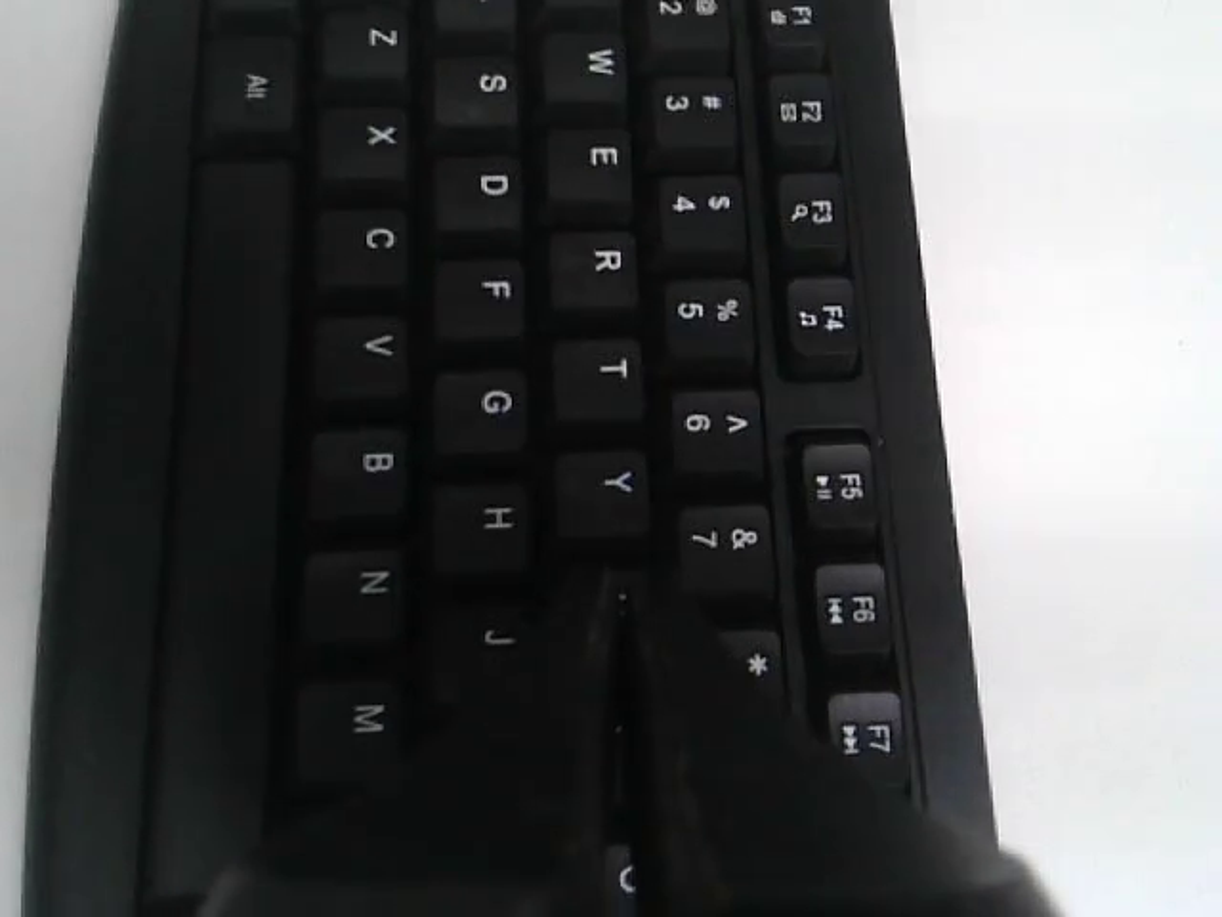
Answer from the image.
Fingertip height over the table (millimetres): 46
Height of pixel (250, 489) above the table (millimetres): 20
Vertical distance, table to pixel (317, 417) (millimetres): 19
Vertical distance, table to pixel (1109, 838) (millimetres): 0
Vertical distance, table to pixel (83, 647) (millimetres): 17
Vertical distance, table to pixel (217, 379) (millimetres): 19
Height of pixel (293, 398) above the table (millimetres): 19
